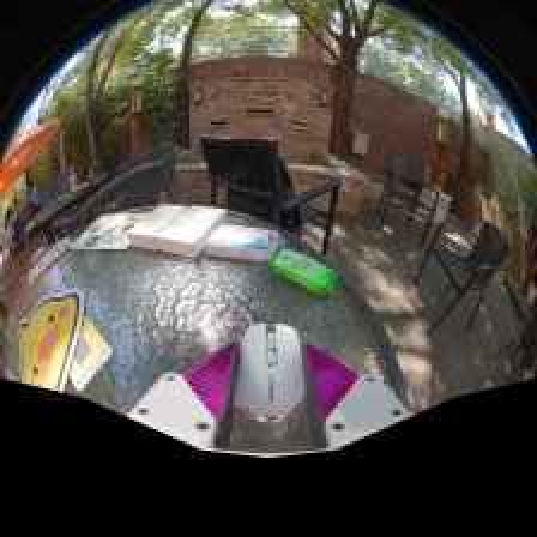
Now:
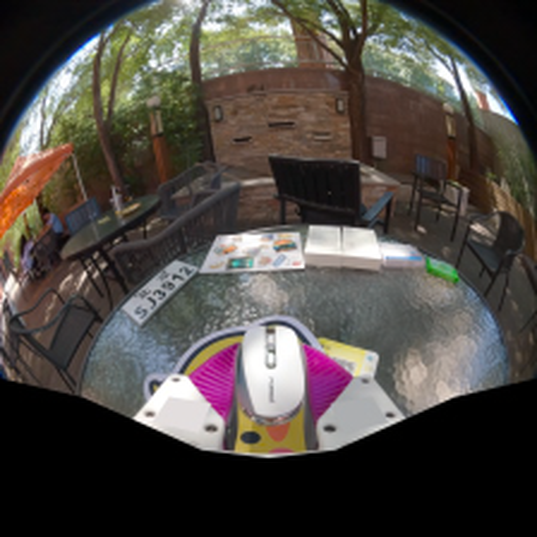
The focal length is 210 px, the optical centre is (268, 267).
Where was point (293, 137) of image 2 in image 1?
[270, 125]
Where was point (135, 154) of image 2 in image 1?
[114, 131]
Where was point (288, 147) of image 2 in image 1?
[264, 134]
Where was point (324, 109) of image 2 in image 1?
[307, 99]
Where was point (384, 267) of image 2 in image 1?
[207, 254]
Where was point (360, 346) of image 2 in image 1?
[106, 337]
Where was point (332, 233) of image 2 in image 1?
[170, 213]
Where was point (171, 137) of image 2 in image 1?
[148, 117]
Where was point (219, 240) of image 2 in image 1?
[98, 219]
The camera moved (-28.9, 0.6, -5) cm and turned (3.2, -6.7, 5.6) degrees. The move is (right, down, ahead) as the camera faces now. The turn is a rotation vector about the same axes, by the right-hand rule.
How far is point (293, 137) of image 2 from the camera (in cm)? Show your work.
Match in image 1: (270, 125)
Lens distortion: too large to triangulate
Depth by eye ≈ 326.4 cm
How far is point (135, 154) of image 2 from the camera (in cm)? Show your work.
Match in image 1: (114, 131)
Lens distortion: too large to triangulate
Depth by eye ≈ 286.8 cm
